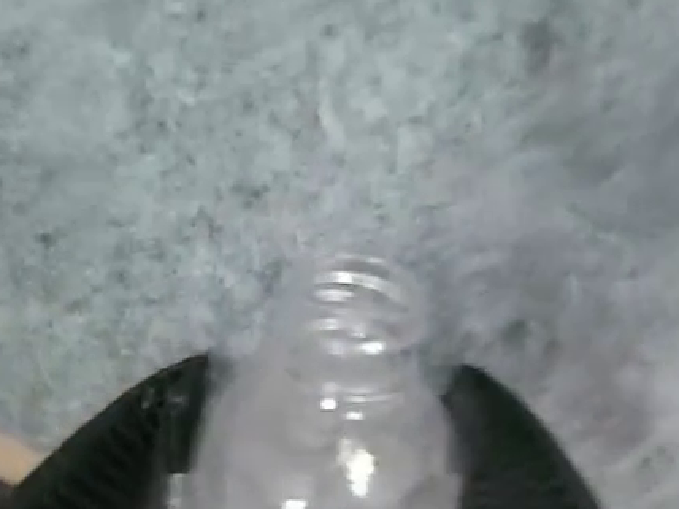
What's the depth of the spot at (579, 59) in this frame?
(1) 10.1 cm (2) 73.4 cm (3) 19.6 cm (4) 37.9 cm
1
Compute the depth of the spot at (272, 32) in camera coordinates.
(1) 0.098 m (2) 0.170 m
1
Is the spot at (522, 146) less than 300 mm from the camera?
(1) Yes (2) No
1
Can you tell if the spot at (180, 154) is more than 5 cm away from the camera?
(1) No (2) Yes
2
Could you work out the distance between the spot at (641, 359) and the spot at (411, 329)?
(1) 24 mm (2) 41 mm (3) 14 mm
2
